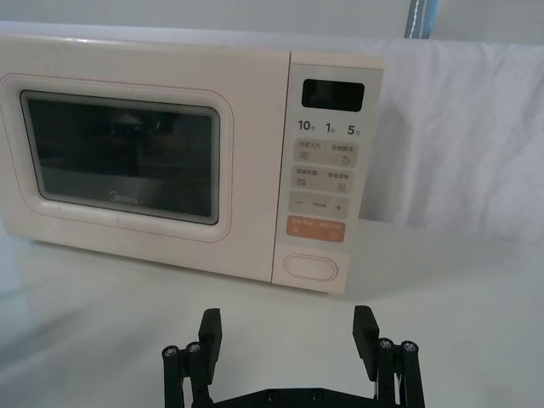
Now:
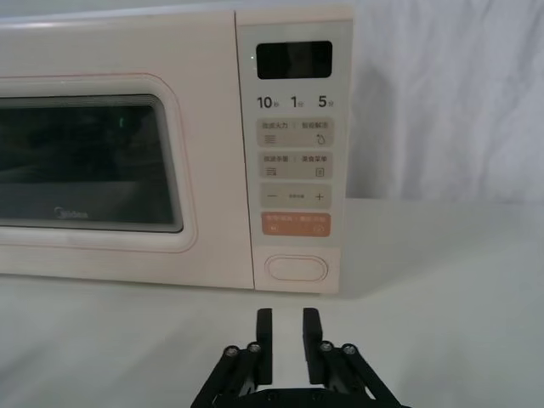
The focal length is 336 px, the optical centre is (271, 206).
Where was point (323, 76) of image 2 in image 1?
[354, 111]
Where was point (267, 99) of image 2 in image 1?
[306, 122]
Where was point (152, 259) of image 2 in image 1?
[186, 246]
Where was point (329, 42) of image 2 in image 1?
[362, 85]
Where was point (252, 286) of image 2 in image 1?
[270, 280]
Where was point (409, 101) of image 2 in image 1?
[422, 138]
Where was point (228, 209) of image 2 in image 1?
[259, 209]
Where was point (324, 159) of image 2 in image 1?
[346, 177]
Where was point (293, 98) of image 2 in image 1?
[328, 124]
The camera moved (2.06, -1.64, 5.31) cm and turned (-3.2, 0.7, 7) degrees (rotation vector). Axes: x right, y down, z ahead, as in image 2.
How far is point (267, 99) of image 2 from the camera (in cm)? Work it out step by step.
In image 1: (306, 122)
Lens distortion: small
Corrected for the turn = (306, 122) rotated by (3.2, -0.7, -7) degrees = (291, 98)
Disparity in x = 291 − 267 = 24 px
Pixels from centre = 291 − 271 = 20 px
Depth = (focal length × move right − pixels from centre × move ahead) ÷ disparity = (336 × 2.06 − 20 × 5.31) ÷ 24 = (692.16 − 106.2) ÷ 24 = 585.96 ÷ 24 = 24.4 cm
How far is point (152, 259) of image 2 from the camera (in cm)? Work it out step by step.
In image 1: (186, 246)
Lens distortion: small
Corrected for the turn = (186, 246) rotated by (3.2, -0.7, -7) degrees = (187, 237)
Disparity in x = 187 − 152 = 35 px
Pixels from centre = 187 − 271 = -84 px
Depth = (focal length × move right − pixels from centre × move ahead) ÷ disparity = (336 × 2.06 − (-84) × 5.31) ÷ 35 = (692.16 − (-446.04)) ÷ 35 = 1138.2 ÷ 35 = 32.5 cm
